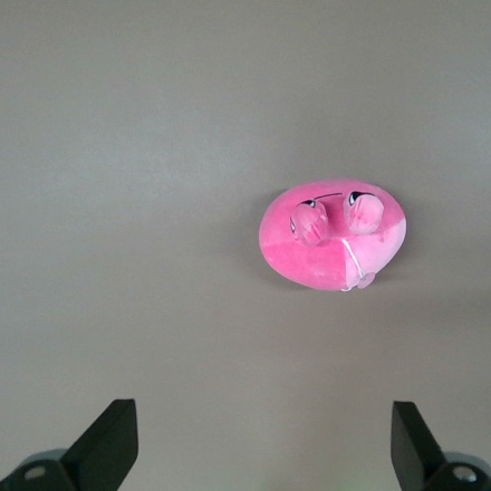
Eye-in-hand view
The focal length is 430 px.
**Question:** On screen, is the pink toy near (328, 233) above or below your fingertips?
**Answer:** above

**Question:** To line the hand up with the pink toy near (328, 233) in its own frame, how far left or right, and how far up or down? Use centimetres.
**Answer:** 5.3 right and 6.7 up

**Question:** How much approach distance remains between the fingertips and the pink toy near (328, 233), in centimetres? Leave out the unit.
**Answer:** 34.6

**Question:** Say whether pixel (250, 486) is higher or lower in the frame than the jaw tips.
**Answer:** lower

